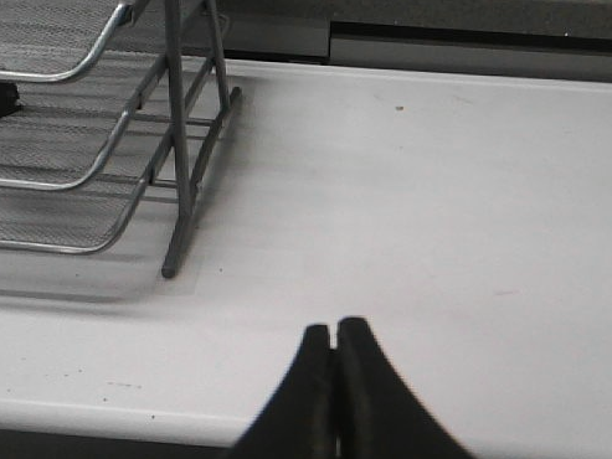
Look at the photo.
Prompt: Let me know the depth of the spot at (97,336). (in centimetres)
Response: 40.6 cm

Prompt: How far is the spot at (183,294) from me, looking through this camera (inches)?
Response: 17.1 in

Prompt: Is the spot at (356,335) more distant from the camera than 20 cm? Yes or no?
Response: No

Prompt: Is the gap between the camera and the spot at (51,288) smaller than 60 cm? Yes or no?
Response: Yes

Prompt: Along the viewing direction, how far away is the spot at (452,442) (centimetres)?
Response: 7.2 cm

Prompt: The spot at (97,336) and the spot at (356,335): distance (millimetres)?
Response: 336 mm

